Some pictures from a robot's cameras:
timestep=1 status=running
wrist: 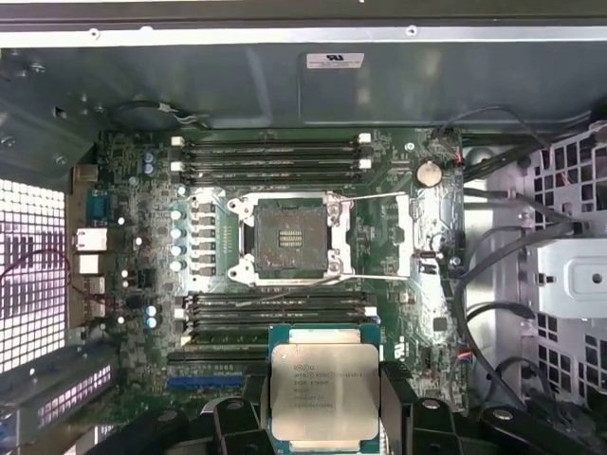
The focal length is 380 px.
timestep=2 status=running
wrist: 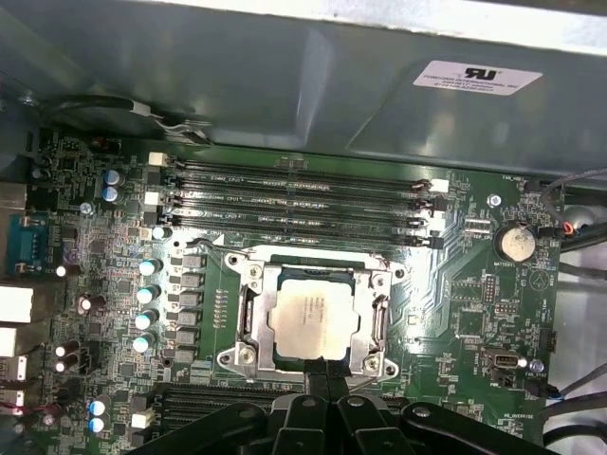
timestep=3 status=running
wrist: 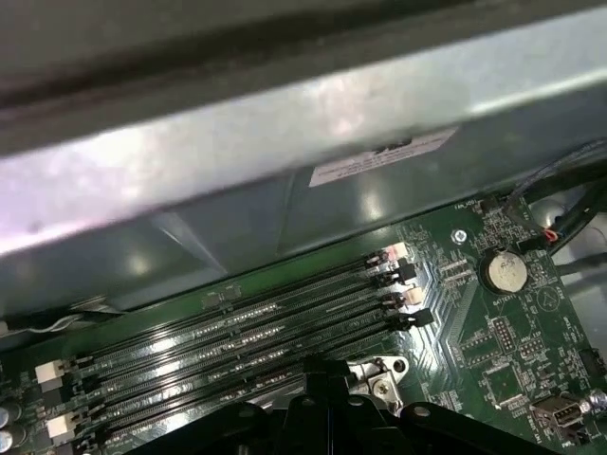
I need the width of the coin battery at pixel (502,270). 2.2 centimeters
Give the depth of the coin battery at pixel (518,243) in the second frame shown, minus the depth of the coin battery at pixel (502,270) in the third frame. 3.3 centimeters
